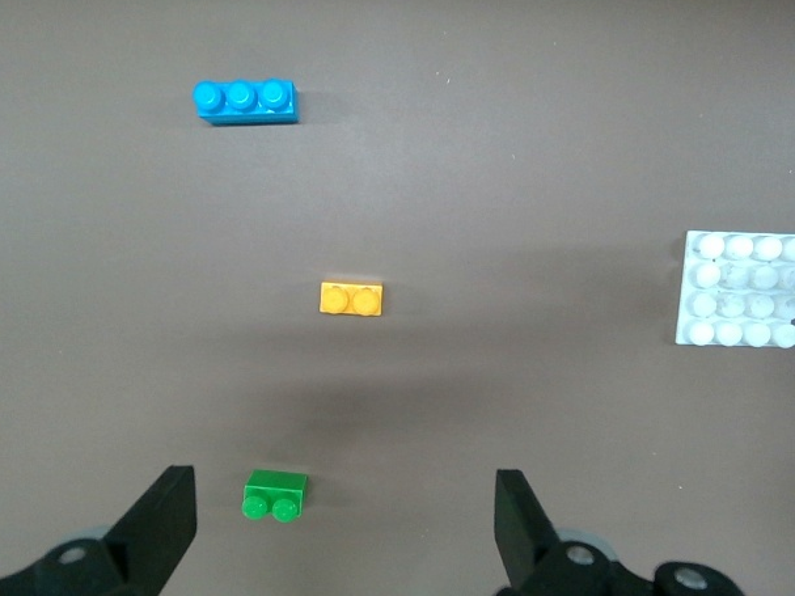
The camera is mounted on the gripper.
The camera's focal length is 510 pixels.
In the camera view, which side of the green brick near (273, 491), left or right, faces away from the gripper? left
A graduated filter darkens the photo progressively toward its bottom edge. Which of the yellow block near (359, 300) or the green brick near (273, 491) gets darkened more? the green brick
